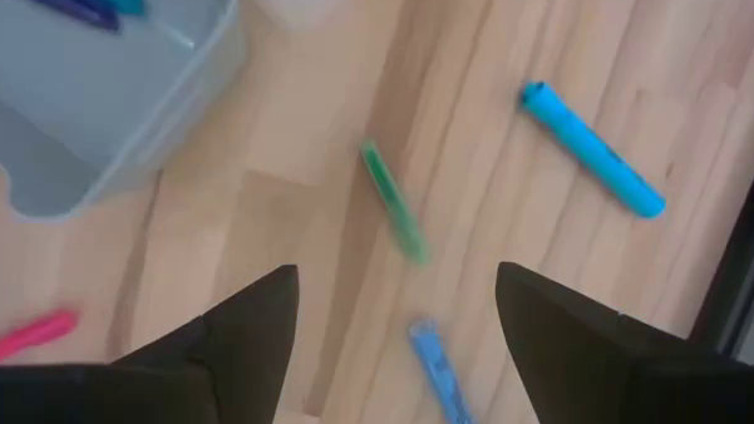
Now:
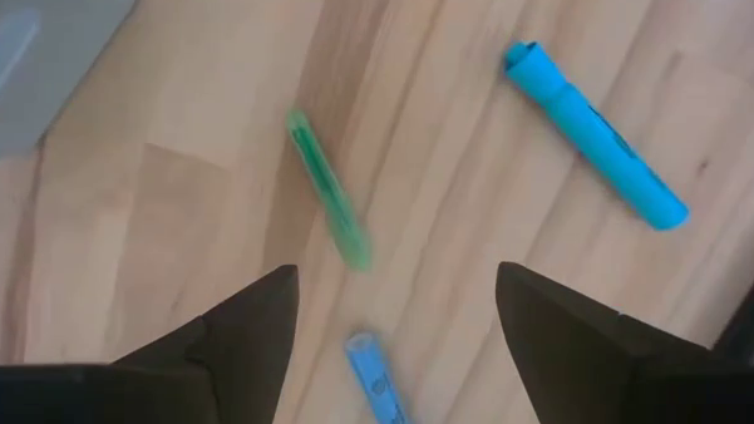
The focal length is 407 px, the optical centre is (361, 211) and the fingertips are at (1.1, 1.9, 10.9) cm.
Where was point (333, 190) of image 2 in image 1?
[396, 200]
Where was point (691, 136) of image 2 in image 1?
[659, 146]
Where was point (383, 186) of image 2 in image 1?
[434, 195]
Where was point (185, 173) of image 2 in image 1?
[276, 193]
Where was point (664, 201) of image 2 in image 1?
[645, 195]
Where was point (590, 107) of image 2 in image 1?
[586, 127]
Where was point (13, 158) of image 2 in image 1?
[132, 192]
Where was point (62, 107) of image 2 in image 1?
[178, 147]
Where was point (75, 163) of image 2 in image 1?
[185, 191]
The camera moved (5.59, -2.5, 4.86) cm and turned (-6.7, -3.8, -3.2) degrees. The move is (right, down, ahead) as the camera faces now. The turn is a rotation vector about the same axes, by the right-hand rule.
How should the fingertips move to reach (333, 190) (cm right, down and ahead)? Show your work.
In image 1: (396, 200)
Lens distortion: small
Corrected for the turn = (396, 200) rotated by (6.7, 3.8, 3.2) degrees = (426, 155)
Parallax in x = 426 - 333 = 93 px
Pixels from centre = 426 - 361 = 65 px
Depth = (focal length * move right - pixels from centre * move ahead) / parallax = (407 * 5.59 - 65 * 4.86) / 93 = (2275.13 - 315.9) / 93 = 1959.23 / 93 = 21.1 cm
Right of the camera = (x - centre x) * depth / focal length = (333 - 361) * 21.1 / 407 = -1.5 cm
Down from the camera = (y - centre y) * depth / focal length = (190 - 211) * 21.1 / 407 = -1.1 cm
Offset = (right, down, depth) - fingertips = (-1.5, -1.1, 21.1) - (1.1, 1.9, 10.9) = (-2.6, -3.0, 10.2) cm
Between the fingers? no
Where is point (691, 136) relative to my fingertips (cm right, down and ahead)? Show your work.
In image 1: (659, 146)
Lens distortion: small
Corrected for the turn = (659, 146) rotated by (6.7, 3.8, 3.2) degrees = (716, 110)
Parallax in y = 110 - 136 = -26 px
Pixels from centre = 110 - 211 = -101 px
Depth = (focal length * move down - pixels from centre * move ahead) / parallax = (407 * (-2.5) - (-101) * 4.86) / (-26) = (-1017.5 - (-490.86)) / (-26) = -526.64 / (-26) = 20.3 cm
Right of the camera: about 16.8 cm
Down from the camera: about -3.8 cm
Offset = (right, down, depth) - fingertips = (16.8, -3.8, 20.3) - (1.1, 1.9, 10.9) = (15.7, -5.7, 9.4) cm
Between the fingers? no
